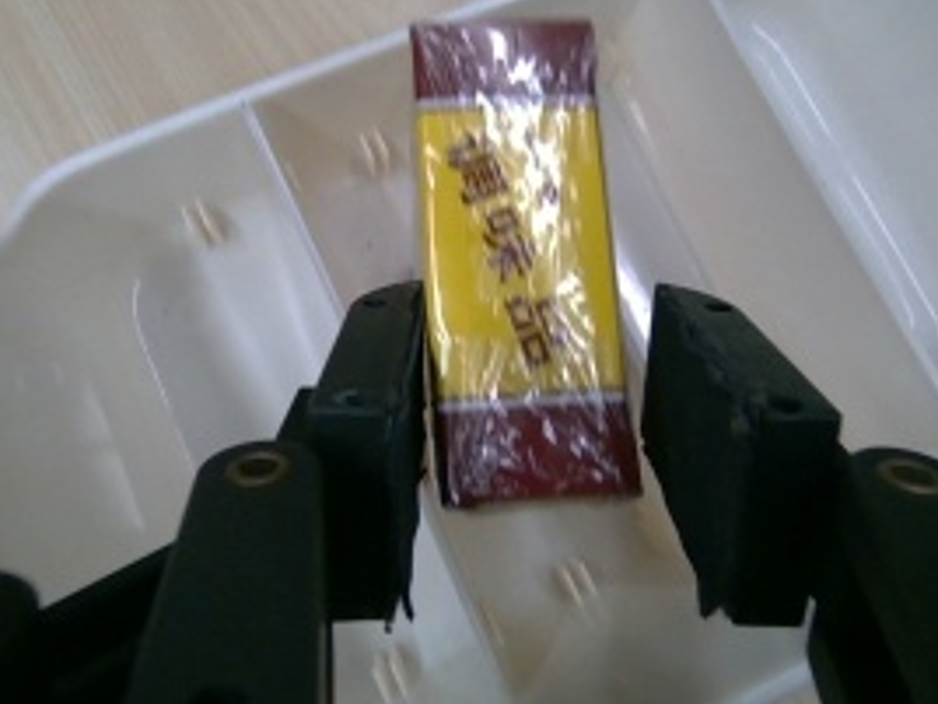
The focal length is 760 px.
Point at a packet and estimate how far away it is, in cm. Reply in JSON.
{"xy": [530, 422], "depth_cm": 9.0}
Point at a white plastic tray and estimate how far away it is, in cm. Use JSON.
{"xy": [901, 68], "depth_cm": 20.2}
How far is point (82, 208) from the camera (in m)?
0.17
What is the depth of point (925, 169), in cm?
20.8
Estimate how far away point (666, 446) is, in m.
0.09
